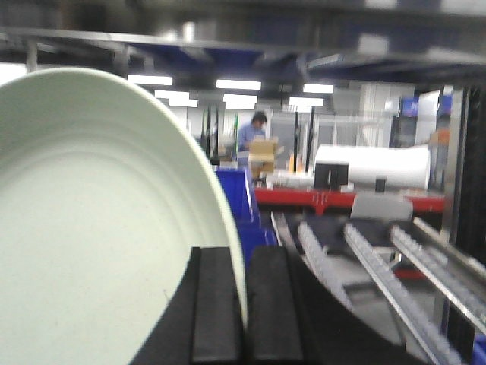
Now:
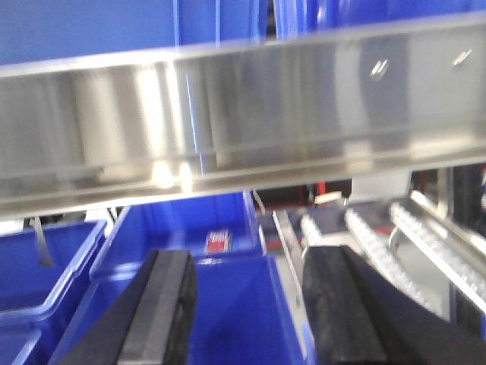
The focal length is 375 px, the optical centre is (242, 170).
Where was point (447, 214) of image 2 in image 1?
[449, 240]
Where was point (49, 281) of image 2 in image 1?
hidden
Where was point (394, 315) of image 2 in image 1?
on the gripper
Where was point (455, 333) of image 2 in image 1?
on the gripper
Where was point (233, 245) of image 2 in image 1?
hidden
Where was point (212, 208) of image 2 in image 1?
hidden
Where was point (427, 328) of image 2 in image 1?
on the gripper
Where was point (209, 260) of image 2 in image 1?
hidden
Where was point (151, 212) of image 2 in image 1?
hidden
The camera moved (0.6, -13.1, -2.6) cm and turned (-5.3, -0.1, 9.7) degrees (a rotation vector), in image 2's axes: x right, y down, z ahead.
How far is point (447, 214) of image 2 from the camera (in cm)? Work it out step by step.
In image 1: (449, 240)
Lens distortion: small
Without the rotation = (449, 240) rotated by (5.3, 0.1, -9.7) degrees = (454, 169)
Shift in y = 169 - 214 = -45 px
Pixels from centre = 169 - 170 = -1 px
Depth = (focal length * move down - pixels from centre * move ahead) / shift = (375 * (-13.1) - (-1) * (-2.6)) / (-45) = (-4912.5 - 2.6) / (-45) = -4915.1 / (-45) = 109.2 cm
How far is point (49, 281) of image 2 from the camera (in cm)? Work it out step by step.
In image 1: hidden, so can't triangulate
Depth ~ 90.9 cm
